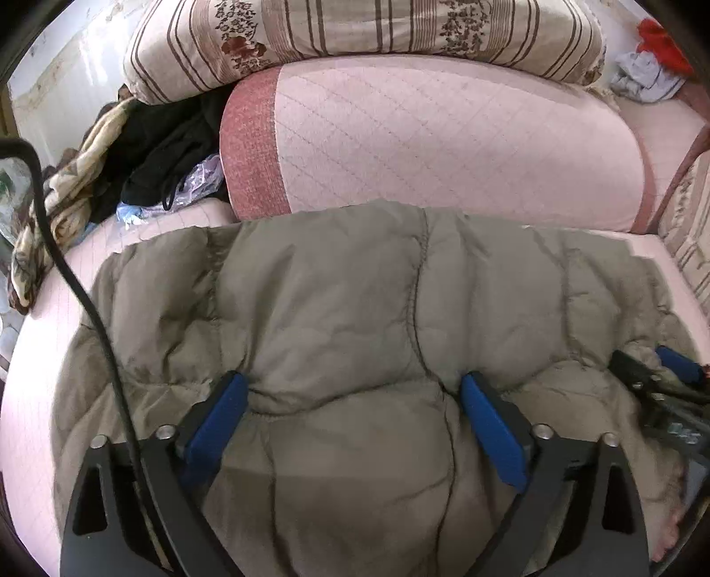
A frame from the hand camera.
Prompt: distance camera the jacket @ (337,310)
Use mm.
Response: about 110 mm

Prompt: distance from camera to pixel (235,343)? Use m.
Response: about 0.115 m

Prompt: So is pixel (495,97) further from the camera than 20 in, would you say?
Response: no

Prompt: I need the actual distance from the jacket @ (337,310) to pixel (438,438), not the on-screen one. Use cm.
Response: about 6.7 cm

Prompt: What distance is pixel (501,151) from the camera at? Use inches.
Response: about 10.4 in

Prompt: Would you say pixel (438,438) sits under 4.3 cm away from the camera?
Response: no

